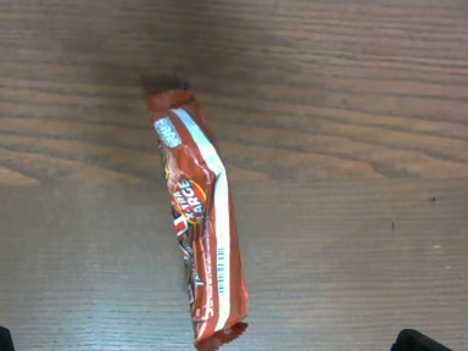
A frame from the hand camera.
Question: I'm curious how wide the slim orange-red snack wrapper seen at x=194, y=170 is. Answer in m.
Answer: 0.042 m

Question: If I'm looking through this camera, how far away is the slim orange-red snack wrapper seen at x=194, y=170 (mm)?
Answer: 256 mm

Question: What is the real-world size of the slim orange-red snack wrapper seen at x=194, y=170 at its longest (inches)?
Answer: 7.3 in

